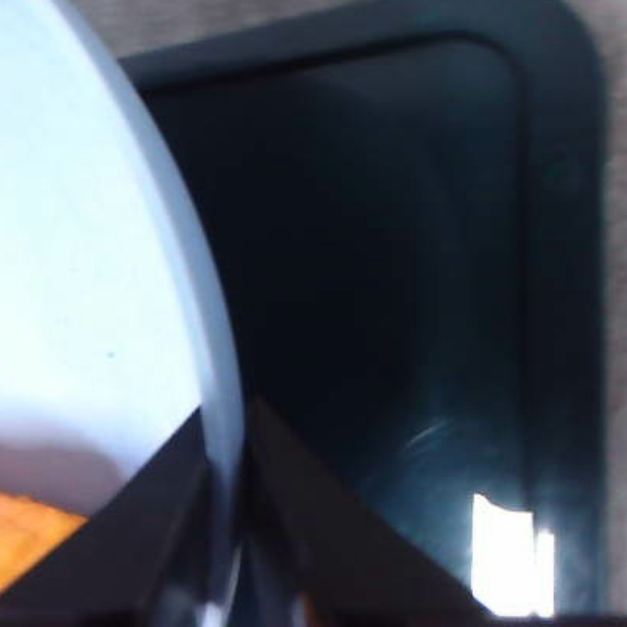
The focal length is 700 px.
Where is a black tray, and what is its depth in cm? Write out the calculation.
Pixel: (389, 158)
Endpoints: (347, 7), (470, 526)
Apparent span = √((470 − 347)² + (526 − 7)²) = 533 px
True span ≈ 10.9 cm
Distance from the camera = focal length × true span / apparent span = 700 × 10.9 / 533 = 14.3 cm
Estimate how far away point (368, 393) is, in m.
0.15
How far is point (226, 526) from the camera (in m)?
0.10
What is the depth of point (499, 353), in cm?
13.5
